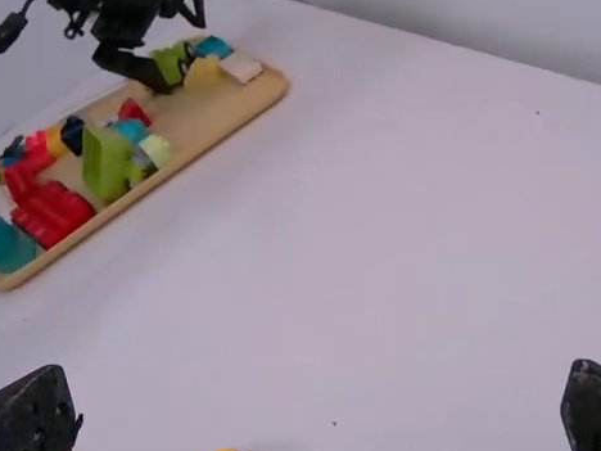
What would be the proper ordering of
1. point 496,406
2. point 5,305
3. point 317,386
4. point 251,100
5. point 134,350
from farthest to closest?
point 251,100 > point 5,305 > point 134,350 > point 317,386 > point 496,406

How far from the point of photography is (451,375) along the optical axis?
29.1cm

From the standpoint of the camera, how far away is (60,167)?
0.615 m

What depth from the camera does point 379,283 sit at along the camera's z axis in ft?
1.150

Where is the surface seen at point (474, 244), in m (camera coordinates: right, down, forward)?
(0.120, 0.013, 0.344)

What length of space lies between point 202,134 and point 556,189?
0.364 metres

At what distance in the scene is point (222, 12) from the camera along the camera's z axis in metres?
0.793

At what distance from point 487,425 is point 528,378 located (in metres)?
0.035

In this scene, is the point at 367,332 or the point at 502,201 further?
the point at 502,201

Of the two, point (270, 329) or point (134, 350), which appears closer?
point (270, 329)

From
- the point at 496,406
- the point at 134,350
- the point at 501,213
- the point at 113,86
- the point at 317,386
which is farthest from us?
the point at 113,86

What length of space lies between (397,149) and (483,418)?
9.32 inches

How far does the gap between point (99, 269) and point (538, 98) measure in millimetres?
417

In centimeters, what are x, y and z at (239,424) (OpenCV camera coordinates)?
(-3.8, 12.4, 31.8)

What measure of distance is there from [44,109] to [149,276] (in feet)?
1.529

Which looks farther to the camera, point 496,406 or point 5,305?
point 5,305

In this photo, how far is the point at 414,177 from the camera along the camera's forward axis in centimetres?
40.5

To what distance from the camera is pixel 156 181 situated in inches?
20.21

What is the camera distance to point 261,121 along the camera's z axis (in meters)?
0.539

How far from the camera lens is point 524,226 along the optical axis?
13.36 inches

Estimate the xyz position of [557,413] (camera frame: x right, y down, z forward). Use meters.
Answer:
(0.133, 0.097, 0.259)

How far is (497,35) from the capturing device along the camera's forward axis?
19.13 inches

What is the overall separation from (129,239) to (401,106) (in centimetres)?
28.8
